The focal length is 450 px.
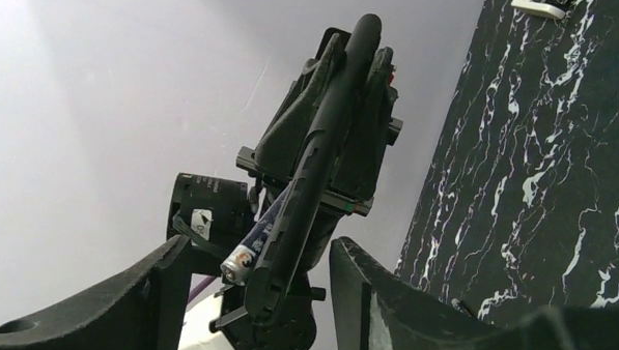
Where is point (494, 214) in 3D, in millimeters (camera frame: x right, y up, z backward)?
(231, -51, -579)

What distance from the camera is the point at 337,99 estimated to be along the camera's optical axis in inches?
7.00

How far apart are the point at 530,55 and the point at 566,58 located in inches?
3.06

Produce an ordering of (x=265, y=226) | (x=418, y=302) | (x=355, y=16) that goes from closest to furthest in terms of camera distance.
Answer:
(x=418, y=302), (x=265, y=226), (x=355, y=16)

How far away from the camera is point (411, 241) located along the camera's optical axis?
0.754 m

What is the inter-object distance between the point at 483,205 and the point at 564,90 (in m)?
0.167

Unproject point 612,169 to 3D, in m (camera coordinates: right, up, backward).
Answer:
(0.285, 0.005, -0.440)

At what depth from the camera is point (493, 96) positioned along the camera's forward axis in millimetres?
682

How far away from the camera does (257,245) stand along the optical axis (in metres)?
0.139

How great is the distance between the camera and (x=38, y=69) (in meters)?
0.668

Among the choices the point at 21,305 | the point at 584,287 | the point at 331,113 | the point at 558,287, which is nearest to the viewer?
the point at 331,113

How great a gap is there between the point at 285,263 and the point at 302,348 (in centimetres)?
23.2

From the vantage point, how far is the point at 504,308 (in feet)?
1.645

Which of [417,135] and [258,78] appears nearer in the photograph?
[258,78]

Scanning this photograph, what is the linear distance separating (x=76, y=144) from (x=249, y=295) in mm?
649

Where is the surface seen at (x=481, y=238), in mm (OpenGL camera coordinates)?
(219, -82, -584)

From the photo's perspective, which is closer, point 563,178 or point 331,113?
point 331,113

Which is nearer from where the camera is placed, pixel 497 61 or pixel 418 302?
pixel 418 302

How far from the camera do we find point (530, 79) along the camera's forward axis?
613mm

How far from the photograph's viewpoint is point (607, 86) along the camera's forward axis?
484mm

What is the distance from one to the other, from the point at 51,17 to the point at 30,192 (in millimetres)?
271

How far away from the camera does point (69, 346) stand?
0.191 feet

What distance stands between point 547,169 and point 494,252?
114 mm
